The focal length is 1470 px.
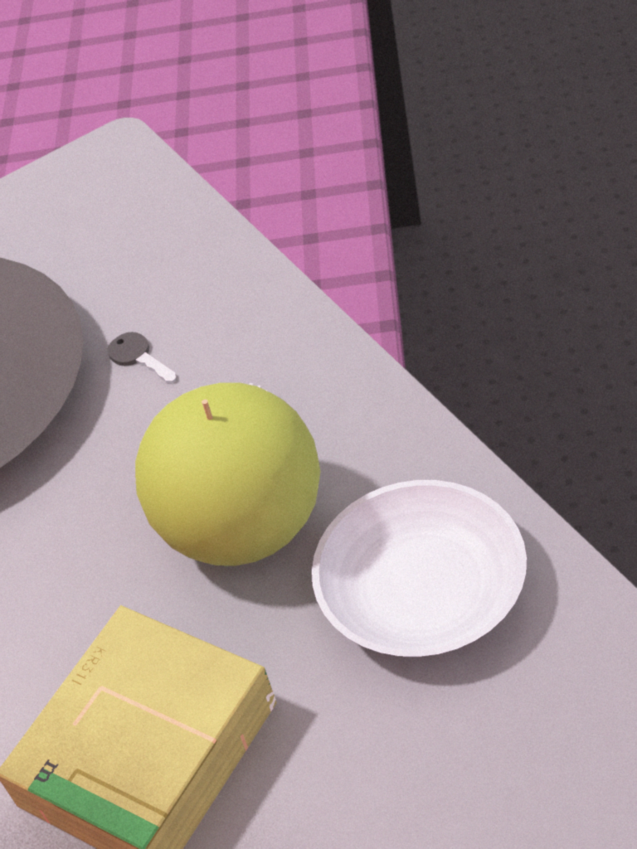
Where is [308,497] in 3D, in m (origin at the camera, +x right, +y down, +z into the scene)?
(-0.004, 0.031, 0.622)

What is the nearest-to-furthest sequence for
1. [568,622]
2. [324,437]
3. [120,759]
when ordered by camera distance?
[120,759]
[568,622]
[324,437]

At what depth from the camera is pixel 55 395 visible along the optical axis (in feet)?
2.344

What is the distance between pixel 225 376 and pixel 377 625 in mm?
173

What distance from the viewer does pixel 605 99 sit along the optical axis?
7.577 feet

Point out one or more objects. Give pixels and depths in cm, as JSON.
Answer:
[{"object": "bowl", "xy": [419, 568], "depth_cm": 62.9}]

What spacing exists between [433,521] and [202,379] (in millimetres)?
153

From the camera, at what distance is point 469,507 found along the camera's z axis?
63.5cm

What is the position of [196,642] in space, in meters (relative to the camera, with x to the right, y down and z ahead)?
(-0.049, 0.088, 0.592)

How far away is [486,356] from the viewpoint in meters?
1.990

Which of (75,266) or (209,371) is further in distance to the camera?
(75,266)

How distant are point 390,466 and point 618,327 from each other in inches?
54.03

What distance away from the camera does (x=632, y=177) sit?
7.155 feet

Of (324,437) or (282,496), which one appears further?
(324,437)

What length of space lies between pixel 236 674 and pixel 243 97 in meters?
0.422

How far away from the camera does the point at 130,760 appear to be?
1.841ft

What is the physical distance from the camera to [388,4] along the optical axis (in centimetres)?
190.3

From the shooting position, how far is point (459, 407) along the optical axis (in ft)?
6.353
